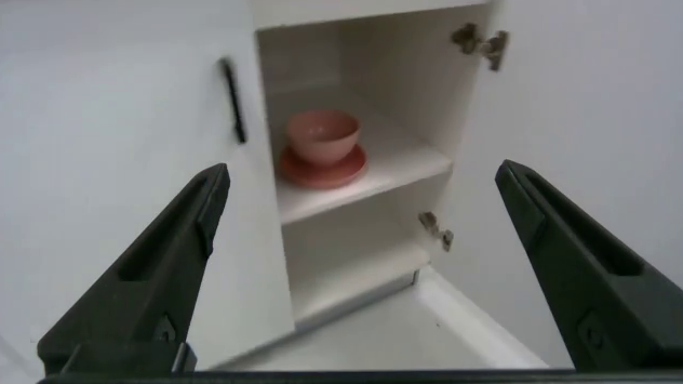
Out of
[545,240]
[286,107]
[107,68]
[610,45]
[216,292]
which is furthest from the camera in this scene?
[286,107]

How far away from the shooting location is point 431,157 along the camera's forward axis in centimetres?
73.9

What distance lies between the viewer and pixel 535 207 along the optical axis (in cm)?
10.7

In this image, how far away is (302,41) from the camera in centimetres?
94.1

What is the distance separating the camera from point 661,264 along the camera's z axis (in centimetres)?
47.3

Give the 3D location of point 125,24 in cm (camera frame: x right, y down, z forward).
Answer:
(-20.4, -15.8, 33.5)

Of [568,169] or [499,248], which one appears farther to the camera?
[499,248]

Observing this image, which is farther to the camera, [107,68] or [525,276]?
[525,276]

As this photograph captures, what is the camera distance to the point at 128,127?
1.267 ft

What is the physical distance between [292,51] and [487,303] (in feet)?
2.574

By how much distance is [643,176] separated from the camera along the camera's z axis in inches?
18.11

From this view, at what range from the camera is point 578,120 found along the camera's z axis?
0.500 m

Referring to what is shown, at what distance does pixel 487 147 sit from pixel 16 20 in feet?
2.101

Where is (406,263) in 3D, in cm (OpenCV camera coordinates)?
(16.2, 17.7, 87.7)

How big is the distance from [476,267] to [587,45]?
46.9cm

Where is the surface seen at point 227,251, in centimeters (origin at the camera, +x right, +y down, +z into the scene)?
(-17.4, 9.1, 54.2)

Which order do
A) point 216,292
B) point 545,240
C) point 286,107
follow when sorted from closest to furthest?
point 545,240 < point 216,292 < point 286,107

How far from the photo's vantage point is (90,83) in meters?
0.349

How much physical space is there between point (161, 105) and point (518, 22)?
1.639 ft

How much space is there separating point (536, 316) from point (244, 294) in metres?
0.551

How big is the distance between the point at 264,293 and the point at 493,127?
498 millimetres

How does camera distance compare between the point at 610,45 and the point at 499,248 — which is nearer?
the point at 610,45

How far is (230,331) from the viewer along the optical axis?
0.646 metres
